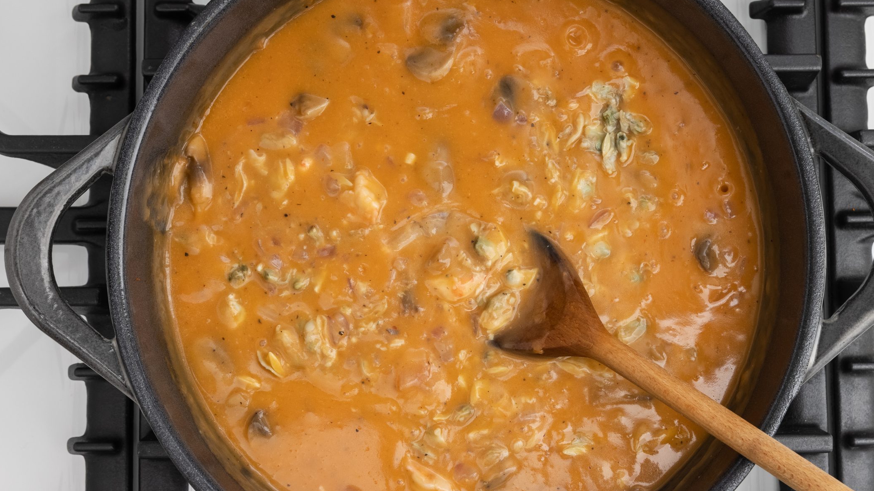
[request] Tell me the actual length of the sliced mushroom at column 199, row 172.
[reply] 3.0 cm
